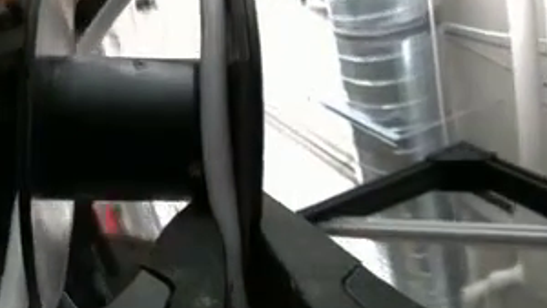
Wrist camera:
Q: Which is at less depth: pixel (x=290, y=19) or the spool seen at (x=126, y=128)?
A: spool seen at (x=126, y=128)
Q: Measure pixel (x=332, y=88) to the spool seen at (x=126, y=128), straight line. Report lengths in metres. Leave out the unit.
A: 3.32
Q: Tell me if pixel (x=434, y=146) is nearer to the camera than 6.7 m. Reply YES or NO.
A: YES.
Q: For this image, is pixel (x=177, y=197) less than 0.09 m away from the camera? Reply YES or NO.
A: NO.
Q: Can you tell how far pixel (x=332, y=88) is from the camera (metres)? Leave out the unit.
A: 3.38
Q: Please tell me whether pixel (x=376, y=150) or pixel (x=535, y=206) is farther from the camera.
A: pixel (x=376, y=150)
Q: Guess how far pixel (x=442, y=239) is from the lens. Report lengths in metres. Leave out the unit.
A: 0.71
